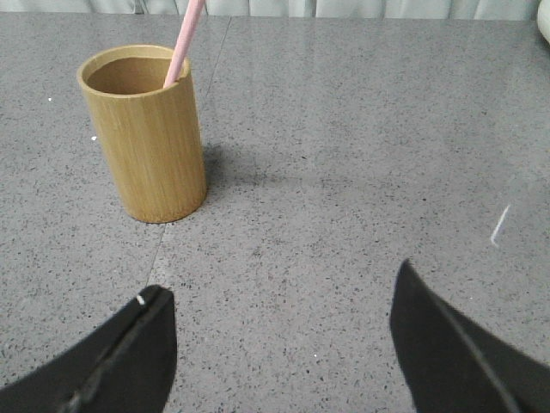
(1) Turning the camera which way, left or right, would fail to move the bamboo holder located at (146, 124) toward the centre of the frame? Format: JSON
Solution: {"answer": "right"}
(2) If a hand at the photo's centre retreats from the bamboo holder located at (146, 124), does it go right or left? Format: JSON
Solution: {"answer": "right"}
